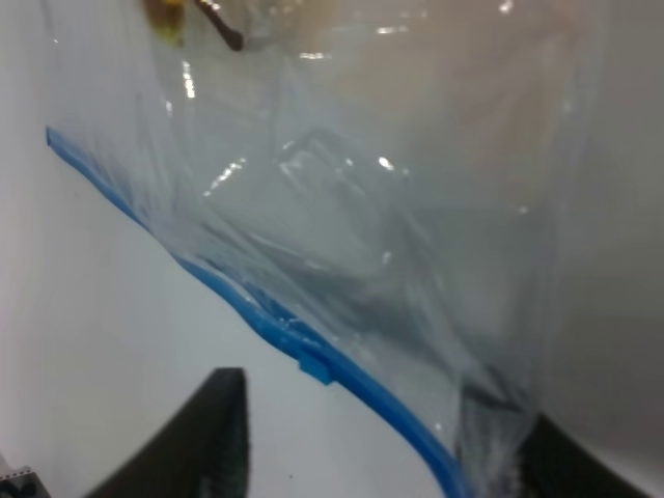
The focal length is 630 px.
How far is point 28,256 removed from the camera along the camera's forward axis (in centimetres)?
36.3

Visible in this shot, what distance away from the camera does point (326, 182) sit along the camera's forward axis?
0.172 meters

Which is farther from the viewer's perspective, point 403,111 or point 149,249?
point 149,249

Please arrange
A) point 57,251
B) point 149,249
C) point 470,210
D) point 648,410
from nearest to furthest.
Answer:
point 648,410
point 470,210
point 149,249
point 57,251

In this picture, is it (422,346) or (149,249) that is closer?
(422,346)

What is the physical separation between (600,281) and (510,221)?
0.022 m

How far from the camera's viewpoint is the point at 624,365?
116 mm

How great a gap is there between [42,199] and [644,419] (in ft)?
1.038

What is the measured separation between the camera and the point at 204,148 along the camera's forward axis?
8.38 inches

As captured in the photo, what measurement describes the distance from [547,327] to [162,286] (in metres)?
0.161

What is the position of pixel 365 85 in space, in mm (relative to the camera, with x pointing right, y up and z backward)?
(8, 41, -157)

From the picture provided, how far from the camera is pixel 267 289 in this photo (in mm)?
195

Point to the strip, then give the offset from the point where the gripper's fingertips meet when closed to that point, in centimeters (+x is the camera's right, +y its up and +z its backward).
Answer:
(259, 311), offset (-2.6, 1.0, -7.9)

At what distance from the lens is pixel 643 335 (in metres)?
0.113

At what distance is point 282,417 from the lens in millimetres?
194

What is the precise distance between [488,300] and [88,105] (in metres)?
0.218

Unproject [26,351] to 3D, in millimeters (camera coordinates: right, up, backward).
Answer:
(-181, -60, -375)

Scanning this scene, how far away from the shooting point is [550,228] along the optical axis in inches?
4.93
